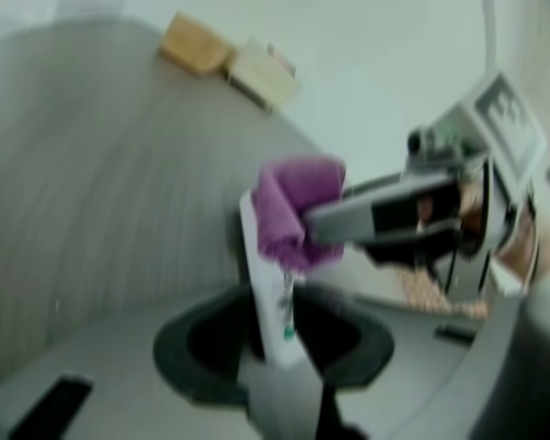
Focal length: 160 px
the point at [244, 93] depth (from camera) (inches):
15.0
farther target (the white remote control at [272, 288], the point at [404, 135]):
point at [404, 135]
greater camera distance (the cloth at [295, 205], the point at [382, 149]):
point at [382, 149]
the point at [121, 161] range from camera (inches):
3.2
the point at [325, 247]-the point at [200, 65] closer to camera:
point at [325, 247]
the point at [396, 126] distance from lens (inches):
29.5
